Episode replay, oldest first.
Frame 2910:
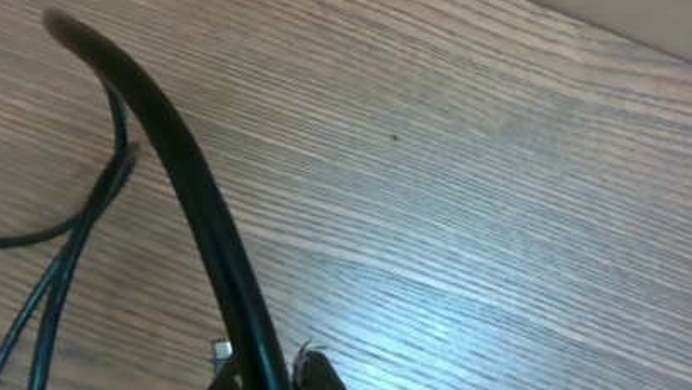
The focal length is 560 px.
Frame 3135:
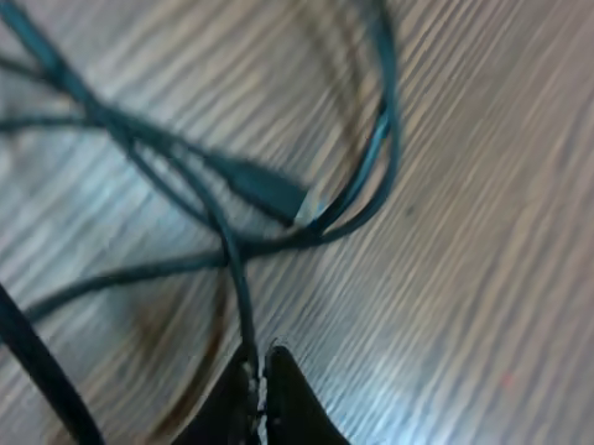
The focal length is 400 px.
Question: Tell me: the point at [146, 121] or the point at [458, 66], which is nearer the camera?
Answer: the point at [146, 121]

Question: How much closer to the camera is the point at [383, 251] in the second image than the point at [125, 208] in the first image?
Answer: 11 cm

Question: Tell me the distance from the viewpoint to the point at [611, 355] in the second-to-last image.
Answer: 29 cm

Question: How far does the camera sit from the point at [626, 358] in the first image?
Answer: 29 cm

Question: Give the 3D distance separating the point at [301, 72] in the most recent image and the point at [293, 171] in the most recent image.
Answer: 4 cm

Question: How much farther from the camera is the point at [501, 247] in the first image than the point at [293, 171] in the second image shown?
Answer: 14 cm

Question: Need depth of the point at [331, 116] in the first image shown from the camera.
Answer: 29 cm

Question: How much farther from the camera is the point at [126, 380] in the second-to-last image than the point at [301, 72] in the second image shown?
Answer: 10 cm

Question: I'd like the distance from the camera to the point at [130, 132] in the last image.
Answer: 13 cm

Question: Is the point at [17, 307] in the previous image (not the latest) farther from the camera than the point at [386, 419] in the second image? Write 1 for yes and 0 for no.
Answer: 1

